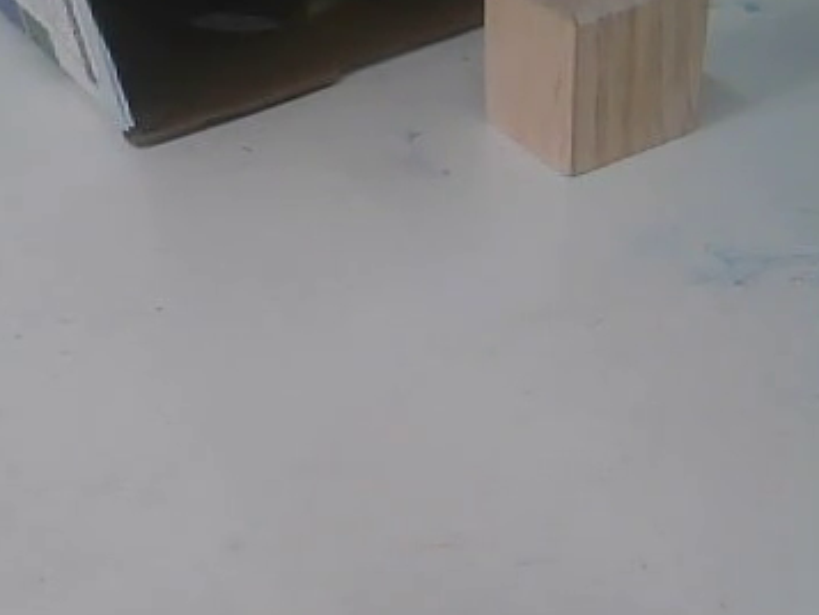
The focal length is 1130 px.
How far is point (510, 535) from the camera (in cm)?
30.9
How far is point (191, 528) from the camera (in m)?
0.325
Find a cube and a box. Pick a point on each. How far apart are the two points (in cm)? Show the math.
Cube: pixel (595, 47), depth ≈ 41.5 cm
Box: pixel (175, 47), depth ≈ 56.5 cm
Offset across the image ≈ 18.0 cm
Depth offset = 56.5 - 41.5 = 15.0 cm
Total distance = √(offset across the image² + depth offset²) = √(18.0² + 15.0²) = 23.4 cm
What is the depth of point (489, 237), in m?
0.424
